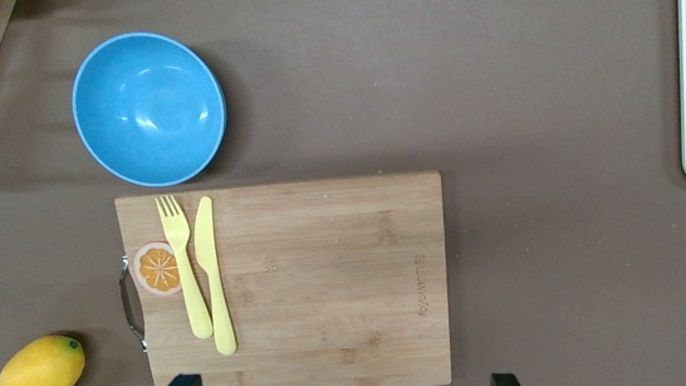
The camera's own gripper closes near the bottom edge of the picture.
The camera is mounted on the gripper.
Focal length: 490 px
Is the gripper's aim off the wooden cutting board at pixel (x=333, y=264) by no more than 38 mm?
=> no
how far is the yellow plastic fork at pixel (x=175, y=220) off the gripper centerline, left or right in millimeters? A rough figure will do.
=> left 194 mm
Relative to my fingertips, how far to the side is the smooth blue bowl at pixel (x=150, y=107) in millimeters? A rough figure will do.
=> left 209 mm
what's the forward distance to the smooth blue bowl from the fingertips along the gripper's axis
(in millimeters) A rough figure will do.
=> ~311 mm
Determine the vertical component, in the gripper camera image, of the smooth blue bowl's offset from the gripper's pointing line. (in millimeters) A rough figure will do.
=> up 124 mm
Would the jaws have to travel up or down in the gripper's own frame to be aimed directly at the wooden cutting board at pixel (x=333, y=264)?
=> down
